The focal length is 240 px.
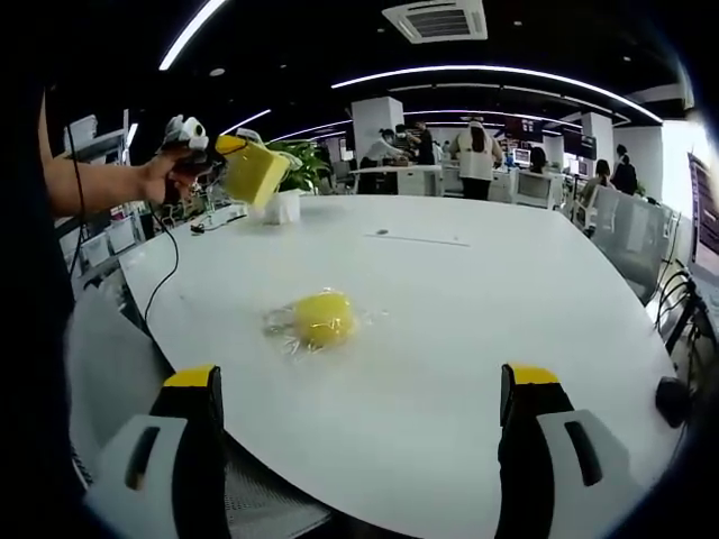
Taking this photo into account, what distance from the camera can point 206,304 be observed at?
16.07 inches

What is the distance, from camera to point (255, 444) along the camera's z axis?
16.8 centimetres

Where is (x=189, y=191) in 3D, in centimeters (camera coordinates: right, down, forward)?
(-30.8, -13.3, 32.5)

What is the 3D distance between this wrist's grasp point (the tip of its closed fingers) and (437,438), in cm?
12.6

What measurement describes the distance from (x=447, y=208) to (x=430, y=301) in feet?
2.090

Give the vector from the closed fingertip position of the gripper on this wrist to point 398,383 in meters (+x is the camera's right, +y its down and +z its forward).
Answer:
(0.029, 0.074, 0.106)

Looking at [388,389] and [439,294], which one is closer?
[388,389]

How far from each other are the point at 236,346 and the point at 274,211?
676 millimetres

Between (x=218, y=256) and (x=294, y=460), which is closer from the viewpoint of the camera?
(x=294, y=460)

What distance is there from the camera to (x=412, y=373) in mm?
244

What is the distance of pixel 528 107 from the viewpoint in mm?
3817

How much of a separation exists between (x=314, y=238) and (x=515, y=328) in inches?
22.59

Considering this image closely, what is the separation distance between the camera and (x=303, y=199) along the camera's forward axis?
1.390 meters

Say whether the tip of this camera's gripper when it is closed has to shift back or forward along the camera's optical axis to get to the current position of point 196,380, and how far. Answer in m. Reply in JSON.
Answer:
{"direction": "back", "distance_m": 0.052}

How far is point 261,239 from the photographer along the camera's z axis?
74.5 centimetres

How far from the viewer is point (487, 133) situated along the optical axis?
79.23 inches

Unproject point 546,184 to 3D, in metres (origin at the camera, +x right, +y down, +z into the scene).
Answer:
(1.820, -0.798, 1.699)

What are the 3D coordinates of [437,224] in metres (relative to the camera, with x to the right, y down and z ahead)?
(0.238, -0.131, 0.707)

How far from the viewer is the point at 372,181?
148.68 inches

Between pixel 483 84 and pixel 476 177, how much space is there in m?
3.175

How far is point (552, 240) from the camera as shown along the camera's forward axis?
52.1 cm

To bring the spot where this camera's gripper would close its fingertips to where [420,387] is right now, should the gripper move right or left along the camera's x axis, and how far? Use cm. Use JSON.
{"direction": "right", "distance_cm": 5.2}

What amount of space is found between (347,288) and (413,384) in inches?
9.01

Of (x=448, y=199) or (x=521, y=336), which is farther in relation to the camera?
(x=448, y=199)

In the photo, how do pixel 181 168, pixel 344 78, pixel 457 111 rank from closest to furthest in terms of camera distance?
1. pixel 181 168
2. pixel 344 78
3. pixel 457 111

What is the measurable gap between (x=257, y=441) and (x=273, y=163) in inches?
13.51

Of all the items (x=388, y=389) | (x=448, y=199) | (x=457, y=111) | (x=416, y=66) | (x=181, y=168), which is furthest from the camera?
(x=457, y=111)
